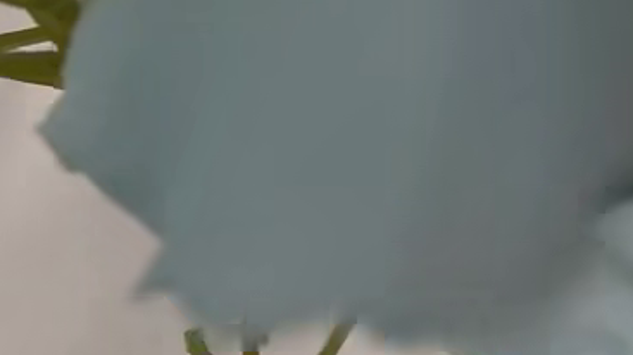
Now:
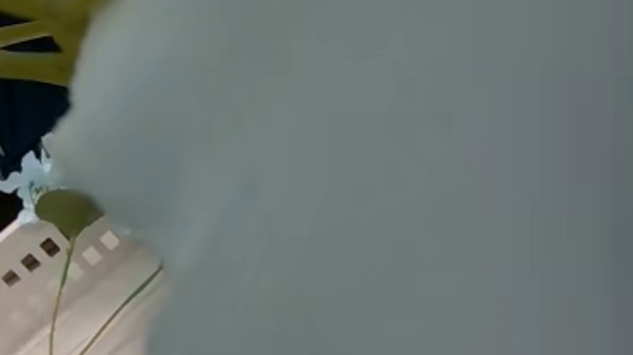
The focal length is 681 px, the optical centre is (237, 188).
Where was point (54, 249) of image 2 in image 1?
out of view
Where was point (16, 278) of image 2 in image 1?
out of view
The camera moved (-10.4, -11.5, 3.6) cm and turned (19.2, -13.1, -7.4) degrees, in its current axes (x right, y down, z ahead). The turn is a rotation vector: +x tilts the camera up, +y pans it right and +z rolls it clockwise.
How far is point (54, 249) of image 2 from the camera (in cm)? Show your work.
Same point in image 1: out of view, so can't triangulate
Depth ≈ 70.9 cm
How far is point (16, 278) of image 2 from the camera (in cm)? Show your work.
Same point in image 1: out of view, so can't triangulate
Depth ≈ 70.1 cm
